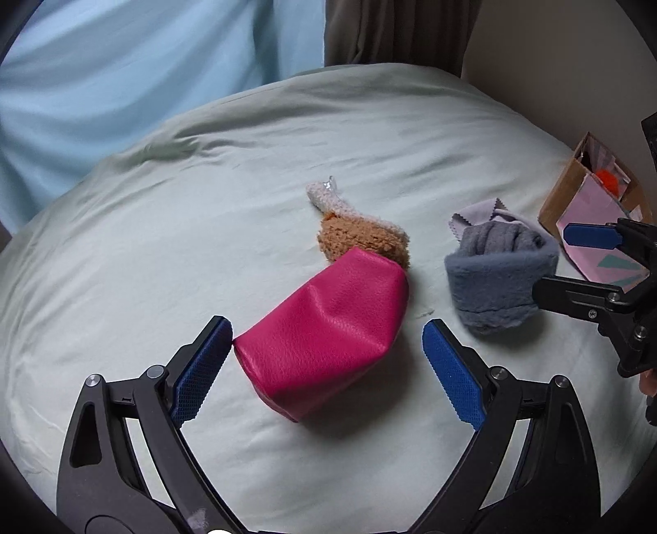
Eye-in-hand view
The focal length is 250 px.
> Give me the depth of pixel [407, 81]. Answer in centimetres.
about 45.6 centimetres
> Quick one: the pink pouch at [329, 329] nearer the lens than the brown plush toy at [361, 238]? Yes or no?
yes
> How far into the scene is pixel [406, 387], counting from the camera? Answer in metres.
about 0.142 metres
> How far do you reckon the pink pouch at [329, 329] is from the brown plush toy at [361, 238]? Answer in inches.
about 2.5 inches
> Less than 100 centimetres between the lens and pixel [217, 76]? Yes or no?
yes
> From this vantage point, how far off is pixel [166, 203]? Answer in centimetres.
about 25.2 centimetres
